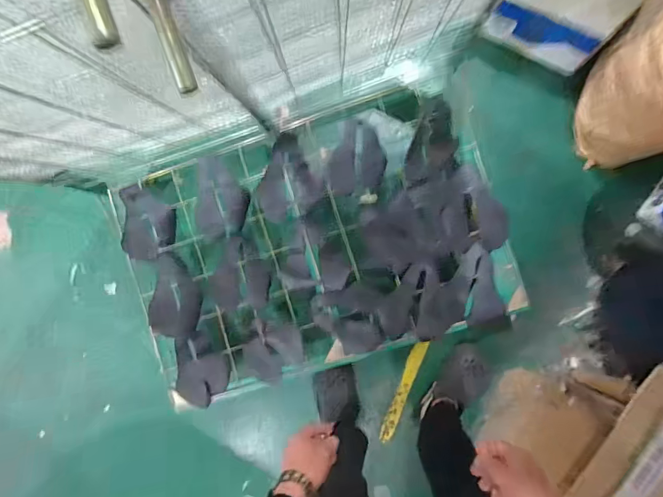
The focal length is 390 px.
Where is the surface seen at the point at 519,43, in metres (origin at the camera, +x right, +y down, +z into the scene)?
(0.537, -0.585, 1.147)

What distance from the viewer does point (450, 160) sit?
41.25 inches

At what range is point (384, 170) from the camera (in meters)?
1.090

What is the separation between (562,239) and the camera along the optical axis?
1.219 meters

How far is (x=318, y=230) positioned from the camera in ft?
3.528

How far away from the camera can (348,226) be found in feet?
3.543

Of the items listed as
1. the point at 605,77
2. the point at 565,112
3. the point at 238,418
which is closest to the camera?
the point at 605,77

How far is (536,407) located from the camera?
1193 mm

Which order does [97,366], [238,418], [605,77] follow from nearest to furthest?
[605,77] < [238,418] < [97,366]

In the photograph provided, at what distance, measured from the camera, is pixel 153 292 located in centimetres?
109.9

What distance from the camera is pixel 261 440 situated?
1254 millimetres

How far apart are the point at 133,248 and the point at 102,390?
4.407 feet

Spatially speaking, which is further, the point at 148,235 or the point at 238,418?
the point at 238,418

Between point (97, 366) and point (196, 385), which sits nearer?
point (196, 385)

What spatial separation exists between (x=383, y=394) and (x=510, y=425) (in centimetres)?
38.1

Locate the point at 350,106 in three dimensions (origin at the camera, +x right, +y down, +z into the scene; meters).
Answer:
(0.049, -0.380, 1.058)

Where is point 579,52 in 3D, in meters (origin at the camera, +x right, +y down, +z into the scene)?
(0.672, -0.532, 1.093)

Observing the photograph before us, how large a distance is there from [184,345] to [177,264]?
228 mm

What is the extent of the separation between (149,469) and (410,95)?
224.6 centimetres

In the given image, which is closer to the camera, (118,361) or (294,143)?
(294,143)

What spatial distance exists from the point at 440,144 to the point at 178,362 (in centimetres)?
94.5

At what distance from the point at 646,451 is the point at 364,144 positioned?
89.4 centimetres

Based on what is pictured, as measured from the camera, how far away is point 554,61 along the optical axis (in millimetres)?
1138
